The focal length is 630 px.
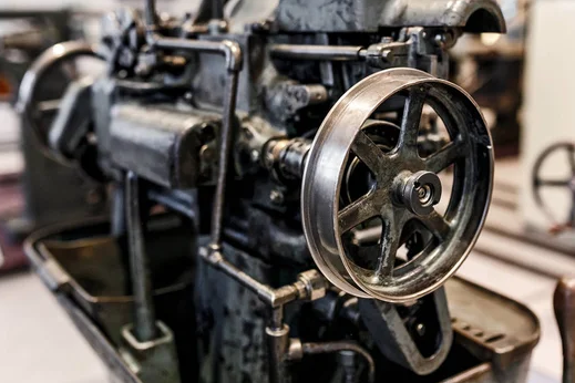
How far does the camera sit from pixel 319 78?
1.12 meters

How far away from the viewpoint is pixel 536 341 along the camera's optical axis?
1.12 m

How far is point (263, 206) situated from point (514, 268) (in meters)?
1.92

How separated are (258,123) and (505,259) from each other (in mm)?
2019

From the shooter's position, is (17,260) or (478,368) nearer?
(478,368)

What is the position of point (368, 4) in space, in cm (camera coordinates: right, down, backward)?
(13, -30, -100)

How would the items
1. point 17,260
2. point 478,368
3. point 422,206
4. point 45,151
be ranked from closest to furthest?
point 422,206 → point 478,368 → point 45,151 → point 17,260

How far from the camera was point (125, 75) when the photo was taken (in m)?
1.53

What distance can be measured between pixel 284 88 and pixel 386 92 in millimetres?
338

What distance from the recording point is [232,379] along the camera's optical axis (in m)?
1.24

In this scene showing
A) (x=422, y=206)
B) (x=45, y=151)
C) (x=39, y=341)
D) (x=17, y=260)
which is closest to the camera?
(x=422, y=206)

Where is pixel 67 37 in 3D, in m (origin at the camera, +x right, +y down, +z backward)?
(-1.14, -0.80, -3.24)

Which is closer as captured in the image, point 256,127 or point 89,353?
point 256,127

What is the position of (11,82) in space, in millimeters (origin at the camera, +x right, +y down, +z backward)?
(-1359, -538, -3107)

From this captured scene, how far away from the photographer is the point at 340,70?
1.08 m

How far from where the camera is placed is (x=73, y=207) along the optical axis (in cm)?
326

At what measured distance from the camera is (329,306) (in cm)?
109

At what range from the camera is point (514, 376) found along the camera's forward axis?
110cm

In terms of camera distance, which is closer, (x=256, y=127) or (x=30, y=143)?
(x=256, y=127)

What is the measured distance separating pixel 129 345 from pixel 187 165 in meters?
0.47

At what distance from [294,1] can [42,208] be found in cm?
244

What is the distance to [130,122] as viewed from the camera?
1.30 m

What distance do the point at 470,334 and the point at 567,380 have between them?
177mm
